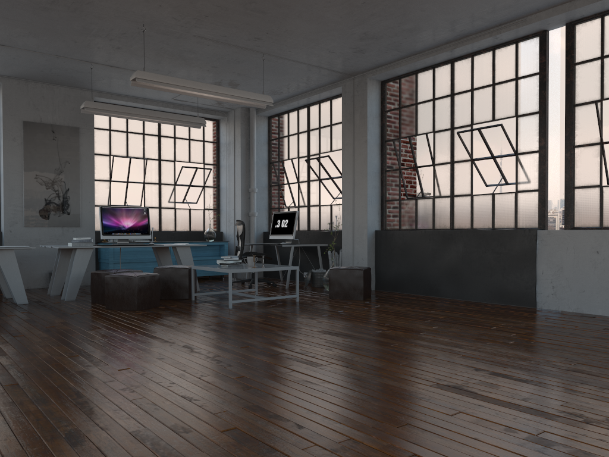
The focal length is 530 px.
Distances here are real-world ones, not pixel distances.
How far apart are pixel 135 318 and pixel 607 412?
168 inches

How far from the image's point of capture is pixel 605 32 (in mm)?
5533

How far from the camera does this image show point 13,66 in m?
7.58

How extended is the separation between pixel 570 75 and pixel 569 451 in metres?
4.96

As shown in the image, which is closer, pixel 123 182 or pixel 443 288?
pixel 443 288

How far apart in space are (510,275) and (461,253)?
721mm

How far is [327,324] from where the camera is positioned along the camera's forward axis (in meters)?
4.99

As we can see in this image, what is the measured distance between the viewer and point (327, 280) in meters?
7.56

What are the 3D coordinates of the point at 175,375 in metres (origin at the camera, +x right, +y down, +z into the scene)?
(-0.78, 0.80, 3.19)

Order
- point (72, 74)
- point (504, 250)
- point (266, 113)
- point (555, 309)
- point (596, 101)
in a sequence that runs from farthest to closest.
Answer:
point (266, 113)
point (72, 74)
point (504, 250)
point (555, 309)
point (596, 101)

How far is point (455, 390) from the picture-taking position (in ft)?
9.38

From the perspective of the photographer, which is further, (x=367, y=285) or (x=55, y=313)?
(x=367, y=285)

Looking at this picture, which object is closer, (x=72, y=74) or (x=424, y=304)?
(x=424, y=304)

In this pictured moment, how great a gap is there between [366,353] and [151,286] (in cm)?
322

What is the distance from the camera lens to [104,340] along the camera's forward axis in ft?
13.8

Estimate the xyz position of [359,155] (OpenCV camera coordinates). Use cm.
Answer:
(83, -133, 799)

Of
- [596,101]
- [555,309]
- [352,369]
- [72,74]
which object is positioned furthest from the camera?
[72,74]

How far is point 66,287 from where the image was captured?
6922 mm

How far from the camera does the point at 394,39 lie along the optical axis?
21.5 ft

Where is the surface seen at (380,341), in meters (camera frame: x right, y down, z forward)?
(0.60, 0.77, 4.17)

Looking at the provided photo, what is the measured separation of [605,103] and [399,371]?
3969 millimetres

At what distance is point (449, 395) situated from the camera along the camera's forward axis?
2.77 metres

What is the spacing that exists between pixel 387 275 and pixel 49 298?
4691mm
